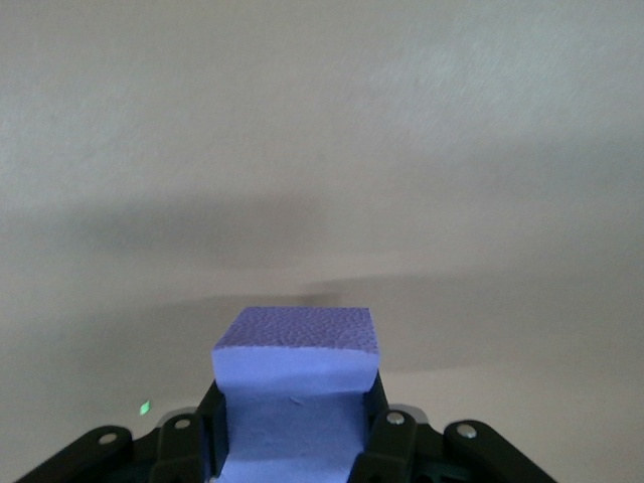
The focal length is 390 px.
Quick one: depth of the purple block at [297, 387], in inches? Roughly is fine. Roughly 5in
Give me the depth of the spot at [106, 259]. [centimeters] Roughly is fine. Roughly 22cm
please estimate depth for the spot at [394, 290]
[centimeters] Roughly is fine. Roughly 23cm
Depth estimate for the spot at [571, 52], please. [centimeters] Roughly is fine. Roughly 20cm
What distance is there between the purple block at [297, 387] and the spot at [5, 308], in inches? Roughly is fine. Roughly 8in
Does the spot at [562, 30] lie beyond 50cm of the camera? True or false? False
